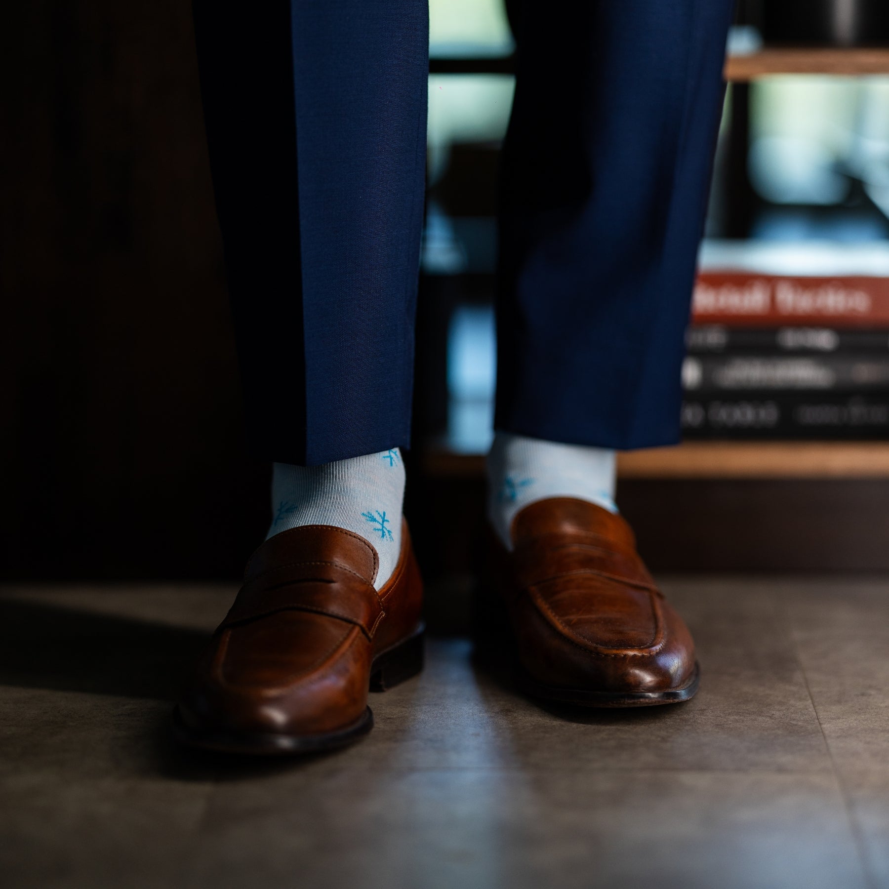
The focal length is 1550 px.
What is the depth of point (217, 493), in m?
1.319
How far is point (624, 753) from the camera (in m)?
0.949
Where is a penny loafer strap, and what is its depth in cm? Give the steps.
Position in the image: (310, 595)
Endpoints: (237, 595), (378, 596)
Size in pixels = √((378 − 237)² + (596 − 595)²) = 141 px
Real size ≈ 9.0 cm
Depth = focal length × real size ÷ size in pixels = 1550 × 9.0 ÷ 141 = 98.9 cm
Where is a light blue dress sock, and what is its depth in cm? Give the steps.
Position in the image: (346, 502)
Endpoints: (273, 484), (399, 514)
Size in pixels = √((399 − 273)² + (514 − 484)²) = 130 px
Real size ≈ 8.8 cm
Depth = focal length × real size ÷ size in pixels = 1550 × 8.8 ÷ 130 = 104.9 cm
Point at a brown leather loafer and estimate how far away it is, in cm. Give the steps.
Position in the image: (305, 647)
Endpoints: (202, 747), (410, 542)
Size in pixels = √((410 − 202)² + (747 − 542)²) = 292 px
Real size ≈ 18.1 cm
Depth = focal length × real size ÷ size in pixels = 1550 × 18.1 ÷ 292 = 96.1 cm
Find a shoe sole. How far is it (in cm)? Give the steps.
Position in the image: (311, 743)
Endpoints: (181, 743), (422, 668)
Size in pixels = √((422 − 181)² + (743 − 668)²) = 252 px
Real size ≈ 15.1 cm
Depth = focal length × real size ÷ size in pixels = 1550 × 15.1 ÷ 252 = 92.9 cm
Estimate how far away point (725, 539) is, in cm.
136.5
